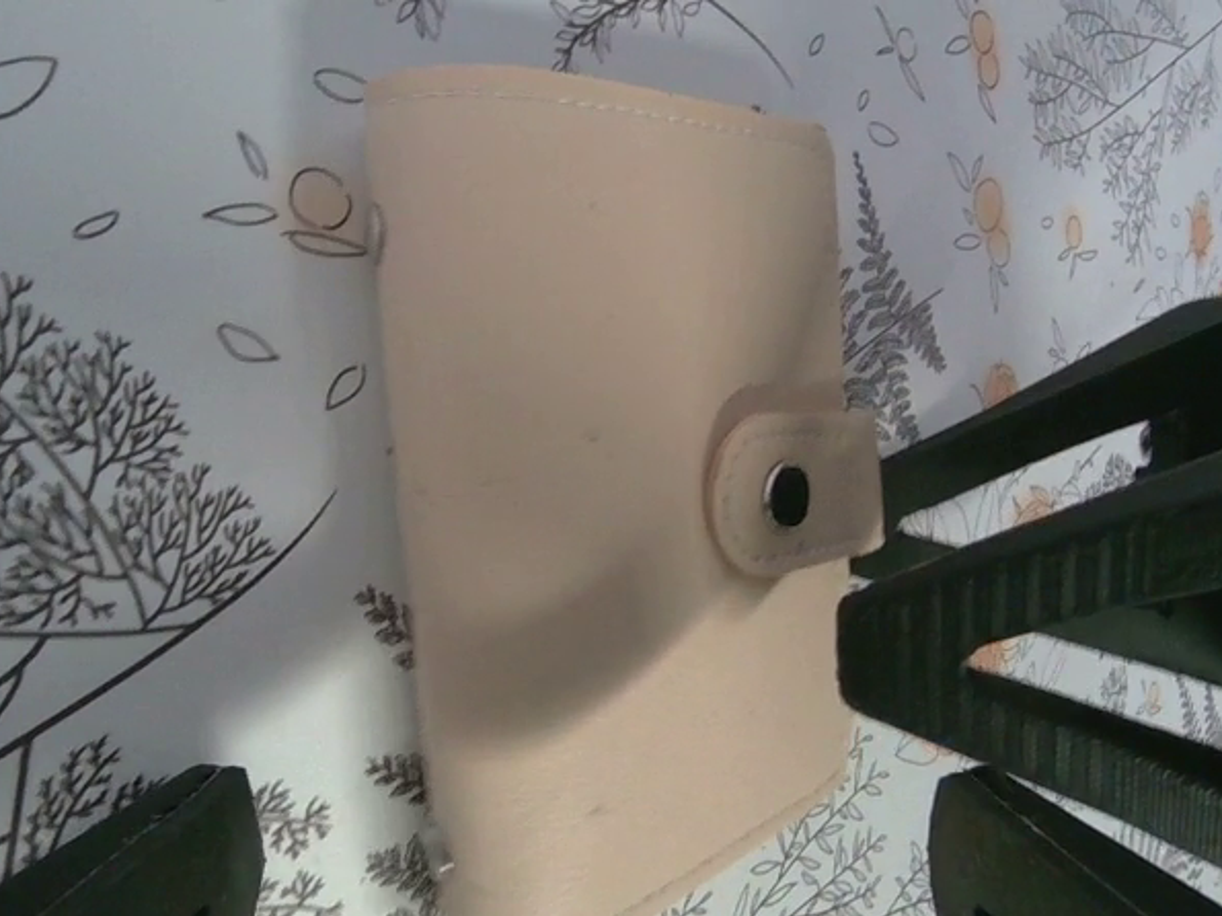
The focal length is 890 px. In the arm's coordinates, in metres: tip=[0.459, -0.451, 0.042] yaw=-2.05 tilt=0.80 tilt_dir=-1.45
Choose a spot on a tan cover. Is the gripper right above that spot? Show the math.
Tan cover: pixel (611, 265)
Going straight down, the gripper lands at: (536, 784)
Error right in the image ≈ 0.009 m
Error up in the image ≈ 0.061 m
Image right, in the arm's axes = (cos(yaw), sin(yaw)) = (cos(-2.05), sin(-2.05)) = (-0.461, -0.887)
Image up, in the arm's axes = (-sin(yaw), cos(yaw)) = (0.887, -0.461)
Move = error right · image right + error up · image up = 0.009 · (-0.461, -0.887) + 0.061 · (0.887, -0.461) = (0.050, -0.036) m
Goal = tip + move = (0.459, -0.451) + (0.050, -0.036) = (0.509, -0.487) m
Distance to move = √(0.050² + (-0.036)²) = 0.062 m
Lined up (within 0.02 m)? 0.062 ≥ 0.02, so no
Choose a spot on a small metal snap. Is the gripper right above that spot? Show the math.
Small metal snap: pixel (785, 483)
Going straight down, the gripper lands at: (536, 784)
Error right in the image ≈ 0.038 m
Error up in the image ≈ 0.035 m
Image right, in the arm's axes = (cos(yaw), sin(yaw)) = (cos(-2.05), sin(-2.05)) = (-0.461, -0.887)
Image up, in the arm's axes = (-sin(yaw), cos(yaw)) = (0.887, -0.461)
Move = error right · image right + error up · image up = 0.038 · (-0.461, -0.887) + 0.035 · (0.887, -0.461) = (0.014, -0.050) m
Goal = tip + move = (0.459, -0.451) + (0.014, -0.050) = (0.473, -0.501) m
Distance to move = √(0.014² + (-0.050)²) = 0.052 m
Lined up (within 0.02 m)? 0.052 ≥ 0.02, so no
